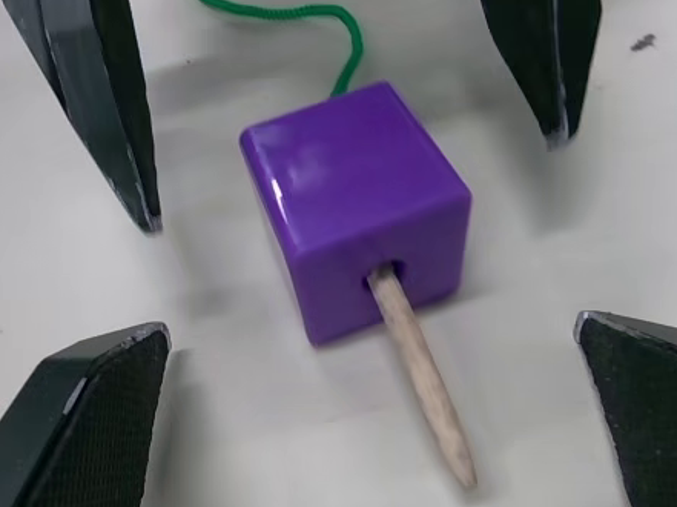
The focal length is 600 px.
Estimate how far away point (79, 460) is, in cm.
6.7
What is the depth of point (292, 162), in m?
0.104
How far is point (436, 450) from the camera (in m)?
0.101
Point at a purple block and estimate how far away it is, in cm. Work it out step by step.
Position in the image: (359, 192)
Endpoints: (276, 238), (456, 175)
Span in the image = sqrt((456 - 276)^2 + (238 - 175)^2) = 191 px
Real span ≈ 3.1 cm
Distance from the camera = focal length * real span / span in the image = 600 * 3.1 / 191 = 9.7 cm
